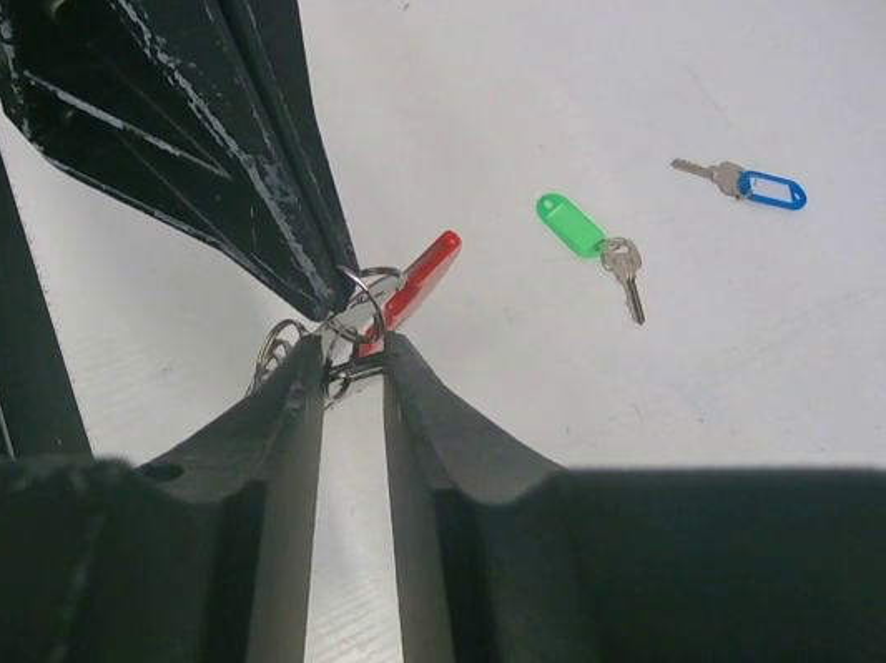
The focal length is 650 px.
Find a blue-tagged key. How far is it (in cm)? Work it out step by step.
Location: (752, 185)
Opposite edges: (672, 162), (804, 201)
Span in the image = √((804 − 672)² + (201 − 162)²) = 138 px
Actual span ≈ 9.2 cm
Distance from the camera = focal length × actual span / span in the image = 650 × 9.2 / 138 = 43.3 cm
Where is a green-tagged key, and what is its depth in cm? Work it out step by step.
Location: (561, 215)
Opposite edges: (540, 197), (598, 251)
Span in the image = √((598 − 540)² + (251 − 197)²) = 79 px
Actual span ≈ 4.7 cm
Distance from the camera = focal length × actual span / span in the image = 650 × 4.7 / 79 = 38.7 cm
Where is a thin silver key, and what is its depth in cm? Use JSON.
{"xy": [619, 256], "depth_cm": 38.5}
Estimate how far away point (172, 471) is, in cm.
7.4
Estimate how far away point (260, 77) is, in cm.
12.2
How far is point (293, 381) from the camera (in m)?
0.112
